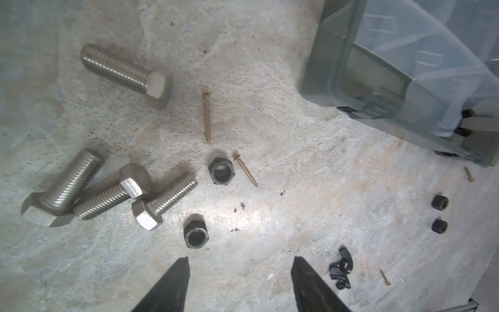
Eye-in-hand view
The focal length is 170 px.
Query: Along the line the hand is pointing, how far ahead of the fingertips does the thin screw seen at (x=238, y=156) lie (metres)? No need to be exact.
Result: 0.08 metres
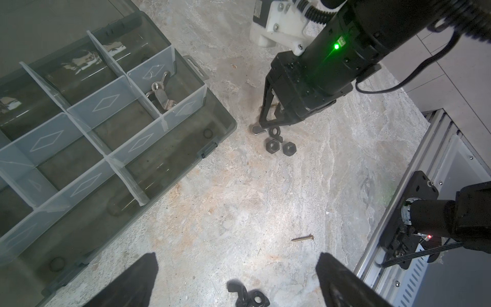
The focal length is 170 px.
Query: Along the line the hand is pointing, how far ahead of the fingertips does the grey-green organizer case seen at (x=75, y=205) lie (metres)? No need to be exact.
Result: 0.11 metres
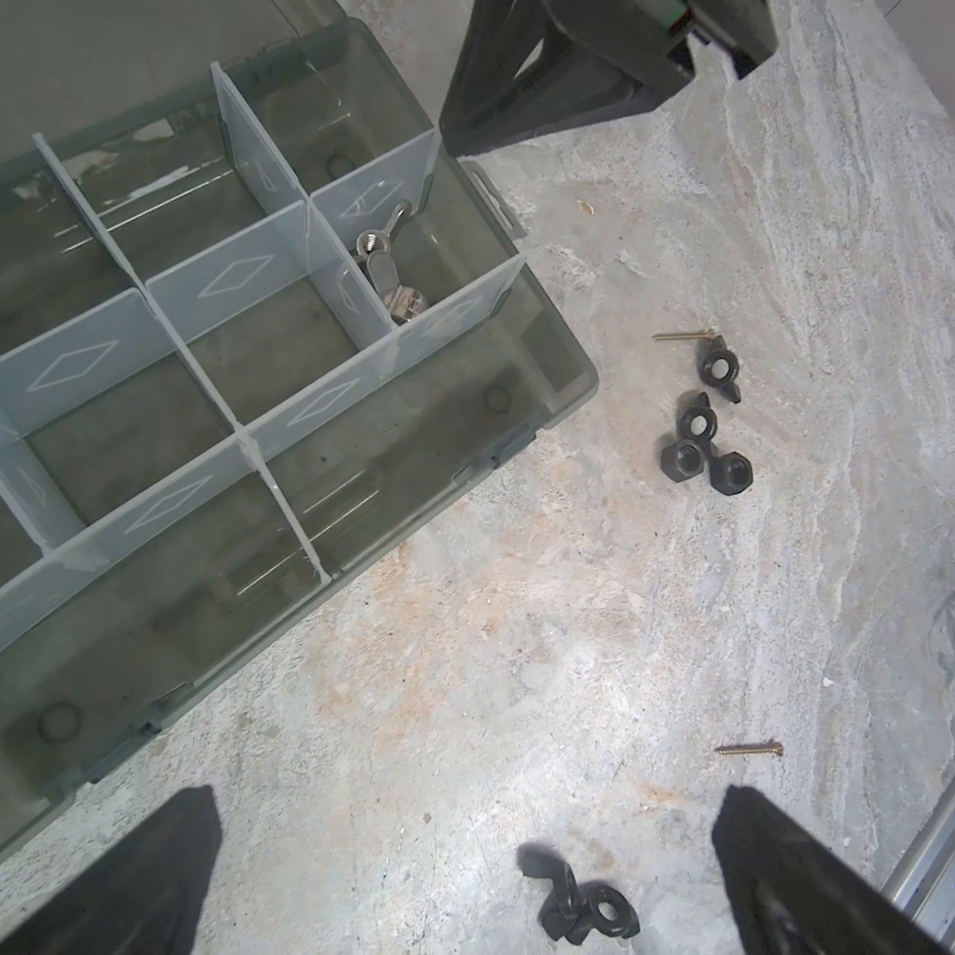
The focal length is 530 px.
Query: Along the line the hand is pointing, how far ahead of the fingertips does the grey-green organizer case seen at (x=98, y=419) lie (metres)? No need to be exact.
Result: 0.17 metres
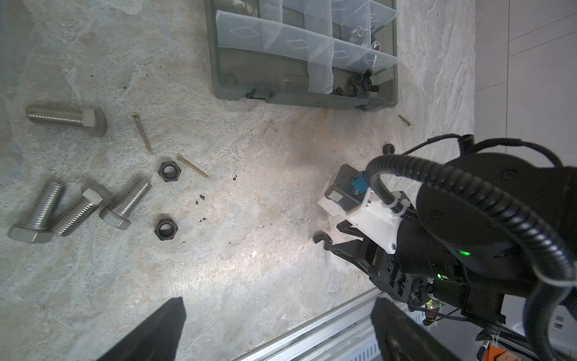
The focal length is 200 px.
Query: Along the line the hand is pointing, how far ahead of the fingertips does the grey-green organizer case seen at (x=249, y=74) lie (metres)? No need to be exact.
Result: 0.24 metres
